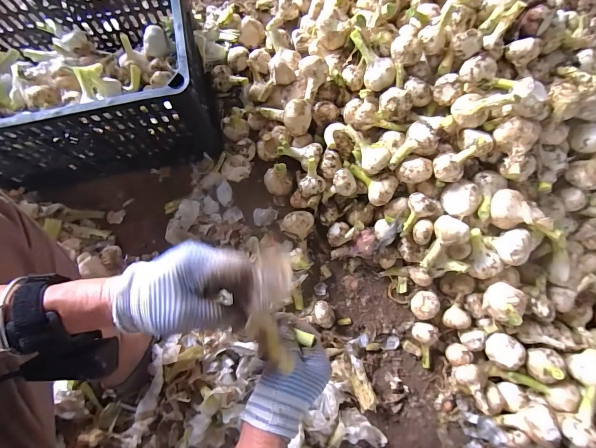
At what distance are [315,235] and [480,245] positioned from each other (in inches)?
11.68

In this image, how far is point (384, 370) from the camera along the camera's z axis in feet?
1.955

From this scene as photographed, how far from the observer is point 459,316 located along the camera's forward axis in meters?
0.576

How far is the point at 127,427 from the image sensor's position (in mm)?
505

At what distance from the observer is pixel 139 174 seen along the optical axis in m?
0.664

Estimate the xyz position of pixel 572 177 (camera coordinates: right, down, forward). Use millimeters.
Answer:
(478, -81, 552)

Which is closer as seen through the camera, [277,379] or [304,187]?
[277,379]

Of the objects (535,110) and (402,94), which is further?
(402,94)

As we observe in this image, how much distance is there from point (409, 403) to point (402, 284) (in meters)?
0.214

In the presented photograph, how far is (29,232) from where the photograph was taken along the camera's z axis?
32.9cm

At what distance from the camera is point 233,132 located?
66.0 centimetres

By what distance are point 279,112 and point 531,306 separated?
583 millimetres

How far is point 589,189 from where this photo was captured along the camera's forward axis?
54.3 cm

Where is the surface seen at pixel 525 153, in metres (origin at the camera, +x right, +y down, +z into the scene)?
(0.363, -0.112, 0.505)

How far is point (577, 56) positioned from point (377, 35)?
362 millimetres

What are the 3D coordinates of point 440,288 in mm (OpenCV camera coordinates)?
(275, 125, 613)

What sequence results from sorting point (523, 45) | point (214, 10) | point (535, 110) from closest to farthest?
point (535, 110) < point (523, 45) < point (214, 10)

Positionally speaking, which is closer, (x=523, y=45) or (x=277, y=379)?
(x=277, y=379)

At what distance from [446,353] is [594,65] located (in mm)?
583

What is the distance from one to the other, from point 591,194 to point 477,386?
0.385m

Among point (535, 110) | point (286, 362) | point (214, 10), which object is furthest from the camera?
point (214, 10)

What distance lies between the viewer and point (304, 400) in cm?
30.3

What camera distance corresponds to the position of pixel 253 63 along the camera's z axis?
67.0 centimetres
